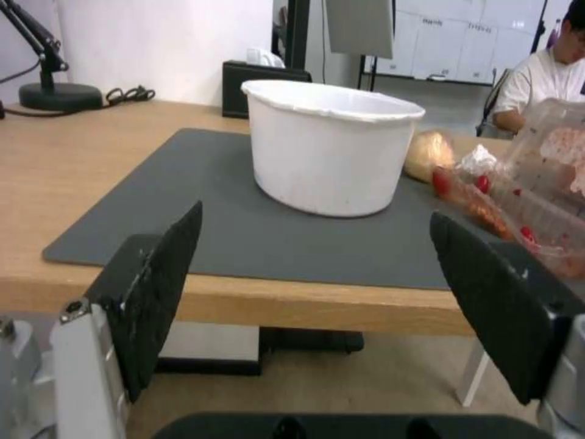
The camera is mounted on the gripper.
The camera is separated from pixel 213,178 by 16 in.
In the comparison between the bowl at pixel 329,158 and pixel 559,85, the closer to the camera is the bowl at pixel 329,158.
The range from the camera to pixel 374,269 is 11 in.
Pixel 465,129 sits 122 in from the camera.
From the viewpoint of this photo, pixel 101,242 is 10 in away.
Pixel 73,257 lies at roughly 10 in from the camera.
